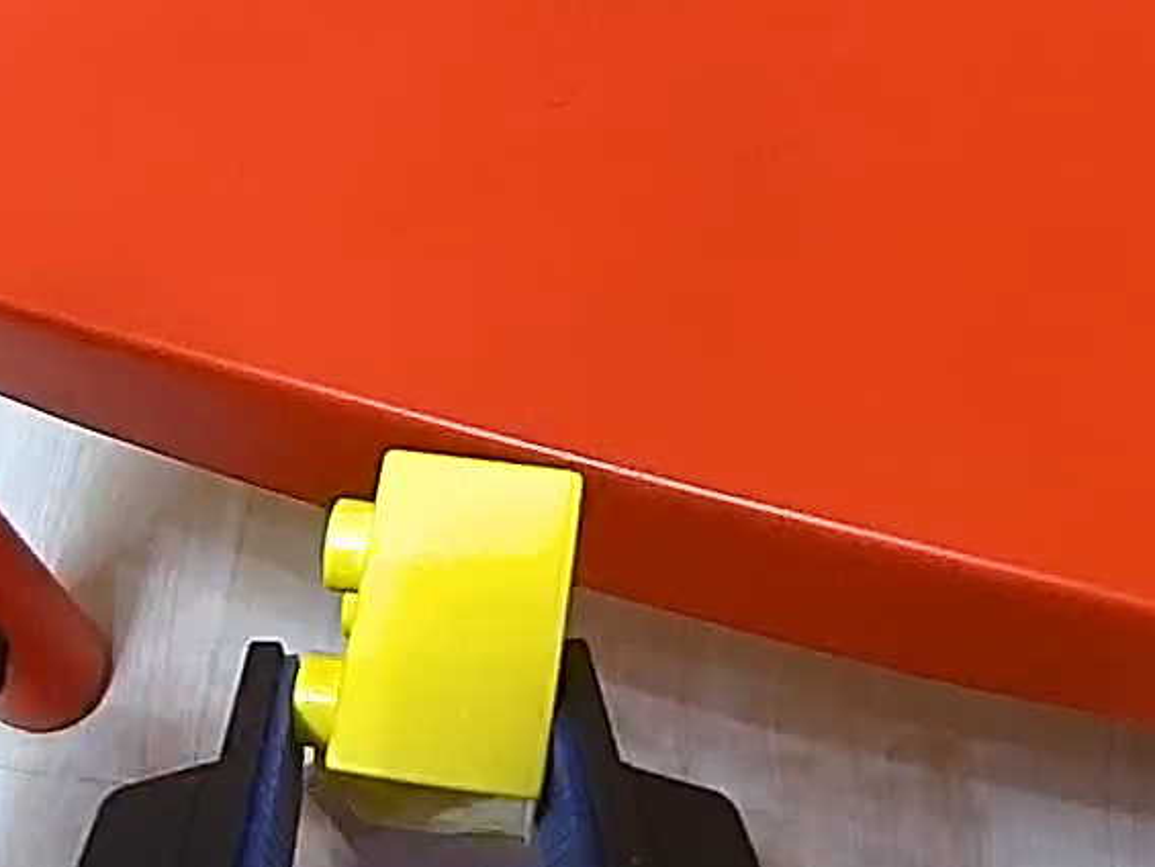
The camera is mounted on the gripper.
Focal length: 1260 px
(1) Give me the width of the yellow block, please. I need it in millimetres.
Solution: 20mm
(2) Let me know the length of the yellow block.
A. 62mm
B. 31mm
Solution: B
